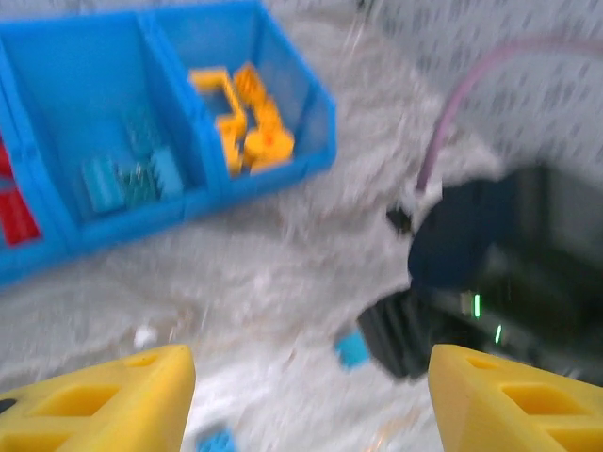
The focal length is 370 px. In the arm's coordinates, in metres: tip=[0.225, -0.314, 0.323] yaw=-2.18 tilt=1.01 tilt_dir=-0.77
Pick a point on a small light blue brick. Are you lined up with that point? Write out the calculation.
Small light blue brick: at (352, 350)
Where the gripper would land if lowered vertically: (232, 425)
Gap right in the image ≈ 0.114 m
Gap up in the image ≈ 0.070 m
Image right, in the arm's axes = (cos(yaw), sin(yaw)) = (cos(-2.18), sin(-2.18)) = (-0.572, -0.820)
Image up, in the arm's axes = (-sin(yaw), cos(yaw)) = (0.820, -0.572)
Move = gap right × image right + gap up × image up = 0.114 × (-0.572, -0.820) + 0.070 × (0.820, -0.572) = (-0.008, -0.134) m
Goal = tip + move = (0.225, -0.314) + (-0.008, -0.134) = (0.217, -0.448) m
Length of the move = √((-0.008)² + (-0.134)²) = 0.134 m
Lined up (within 0.02 m)? 0.134 ≥ 0.02, so no
